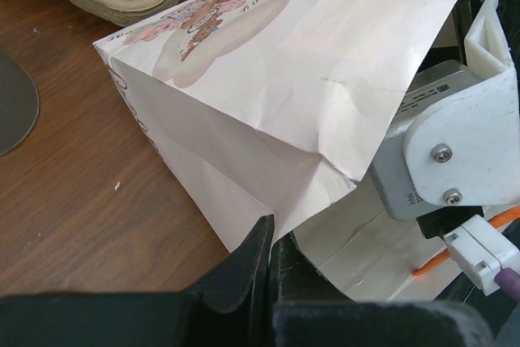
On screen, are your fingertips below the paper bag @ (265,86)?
Yes.
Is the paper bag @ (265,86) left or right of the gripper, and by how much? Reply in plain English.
About 0.002m to the left, I think.
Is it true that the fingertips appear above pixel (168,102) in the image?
No.
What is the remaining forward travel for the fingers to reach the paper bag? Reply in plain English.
Roughly 0.026m ahead of the tips.
